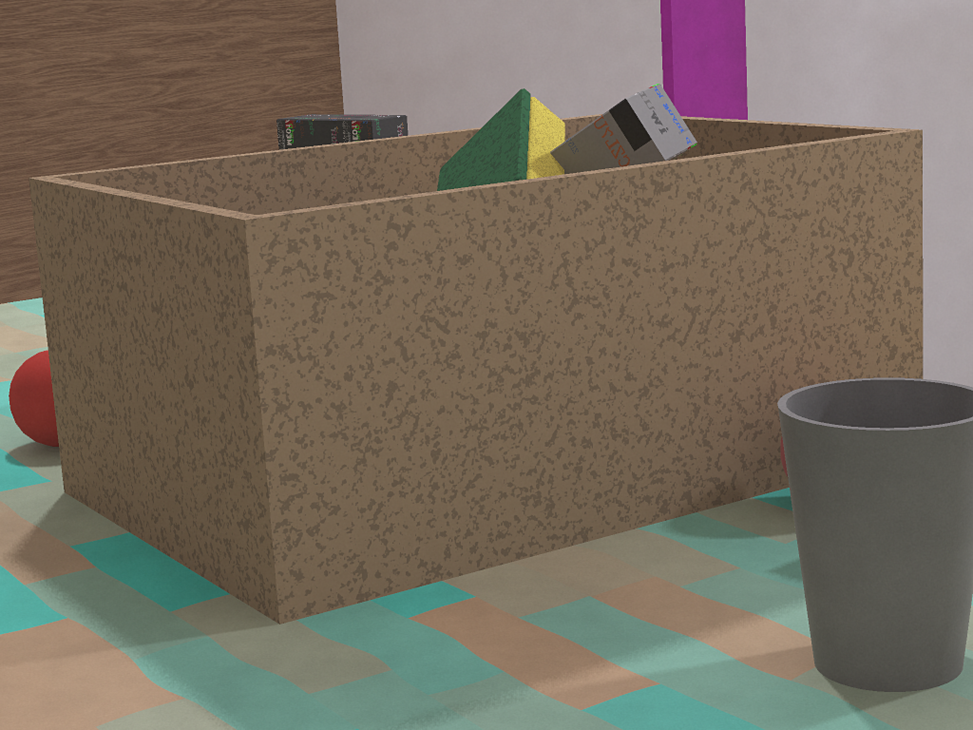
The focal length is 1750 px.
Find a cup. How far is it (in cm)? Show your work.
Location: (884, 527)
Endpoints: (875, 378), (875, 690)
Size in the image = 690 − 378 = 312 px
Physical size ≈ 11.9 cm
Depth = focal length × physical size ÷ size in the image = 1750 × 11.9 ÷ 312 = 66.7 cm
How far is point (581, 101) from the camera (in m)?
4.700
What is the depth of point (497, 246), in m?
0.762
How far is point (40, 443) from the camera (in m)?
1.054
